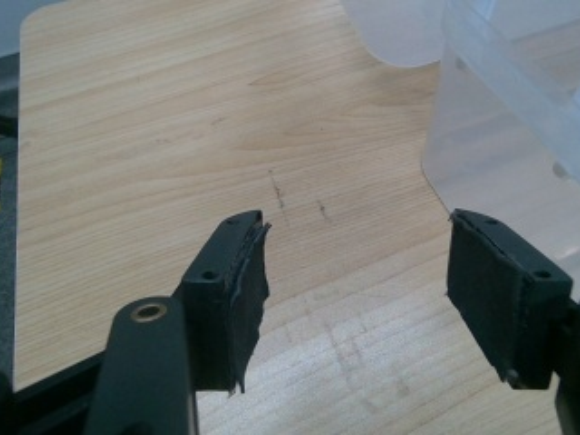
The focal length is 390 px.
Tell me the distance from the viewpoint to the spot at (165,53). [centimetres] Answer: 31.6
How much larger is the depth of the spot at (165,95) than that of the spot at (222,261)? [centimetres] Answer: 21.0
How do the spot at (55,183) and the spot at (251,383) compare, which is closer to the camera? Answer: spot at (251,383)
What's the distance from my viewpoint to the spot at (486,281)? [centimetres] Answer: 8.3
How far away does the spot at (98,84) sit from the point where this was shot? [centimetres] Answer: 30.5
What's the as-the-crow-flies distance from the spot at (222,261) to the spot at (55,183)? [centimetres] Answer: 22.5
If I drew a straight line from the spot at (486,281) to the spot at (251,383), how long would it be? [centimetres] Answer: 13.1
